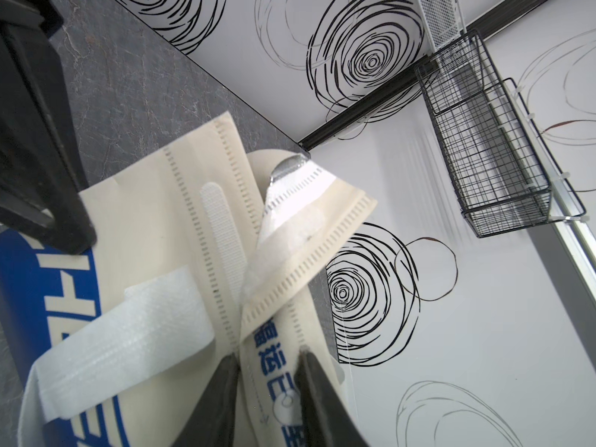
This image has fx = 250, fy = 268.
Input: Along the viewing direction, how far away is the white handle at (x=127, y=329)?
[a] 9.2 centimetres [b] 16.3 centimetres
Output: [a] 9.2 centimetres
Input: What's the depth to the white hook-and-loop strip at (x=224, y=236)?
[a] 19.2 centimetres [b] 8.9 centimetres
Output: [b] 8.9 centimetres
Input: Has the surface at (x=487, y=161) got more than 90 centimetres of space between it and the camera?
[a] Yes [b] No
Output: [b] No
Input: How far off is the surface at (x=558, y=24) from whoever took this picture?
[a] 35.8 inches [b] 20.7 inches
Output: [b] 20.7 inches
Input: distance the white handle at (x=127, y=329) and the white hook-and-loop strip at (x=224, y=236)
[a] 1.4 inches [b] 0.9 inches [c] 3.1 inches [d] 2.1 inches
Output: [d] 2.1 inches
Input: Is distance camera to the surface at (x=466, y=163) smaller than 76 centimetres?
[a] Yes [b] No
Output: [a] Yes
